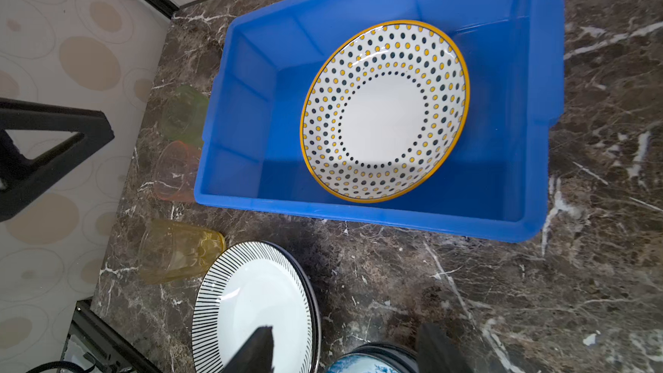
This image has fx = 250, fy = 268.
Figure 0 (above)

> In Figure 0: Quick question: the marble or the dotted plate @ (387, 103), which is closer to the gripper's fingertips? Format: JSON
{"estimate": "marble"}
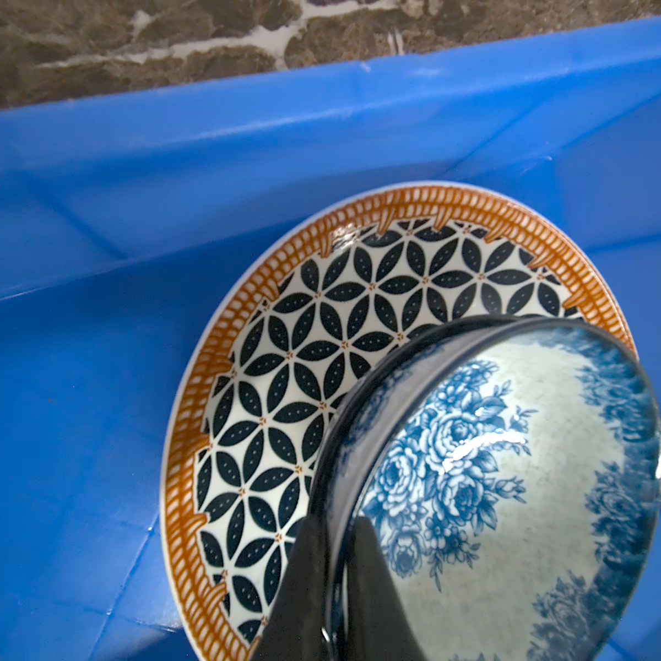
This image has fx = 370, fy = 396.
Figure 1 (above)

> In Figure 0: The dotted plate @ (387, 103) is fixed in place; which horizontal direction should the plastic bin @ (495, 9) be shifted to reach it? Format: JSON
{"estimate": "left"}
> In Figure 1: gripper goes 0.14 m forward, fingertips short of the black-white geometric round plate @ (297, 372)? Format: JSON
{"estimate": false}
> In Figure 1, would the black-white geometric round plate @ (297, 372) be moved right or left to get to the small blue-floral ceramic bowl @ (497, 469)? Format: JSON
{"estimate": "right"}
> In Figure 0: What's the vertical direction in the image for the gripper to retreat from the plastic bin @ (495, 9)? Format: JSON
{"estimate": "down"}
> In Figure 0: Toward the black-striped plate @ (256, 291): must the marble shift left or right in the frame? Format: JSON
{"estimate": "left"}
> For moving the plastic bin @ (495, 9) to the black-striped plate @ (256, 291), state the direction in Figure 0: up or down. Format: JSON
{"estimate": "down"}
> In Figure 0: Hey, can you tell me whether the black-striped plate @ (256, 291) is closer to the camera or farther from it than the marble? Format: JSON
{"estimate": "farther"}
